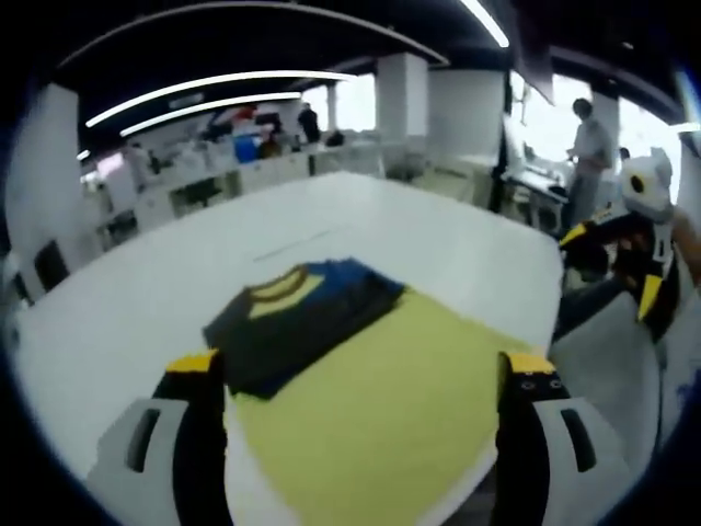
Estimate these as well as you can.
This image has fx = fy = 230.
Q: I wonder if the spot at pixel (480, 190) is further away from the camera than the spot at pixel (173, 140). (Y/N)
A: N
Q: I need to know: is the spot at pixel (487, 117) over 8 meters from the camera? (Y/N)
A: N
Q: Tell me how far it is between the spot at pixel (299, 86) and the spot at pixel (487, 117). Reply in plain English.
A: I get 4.97 meters.
Q: Quick check: how far is the spot at pixel (173, 140) from the spot at pixel (480, 190)? Reply in plain English.
A: Straight line: 6.80 meters.
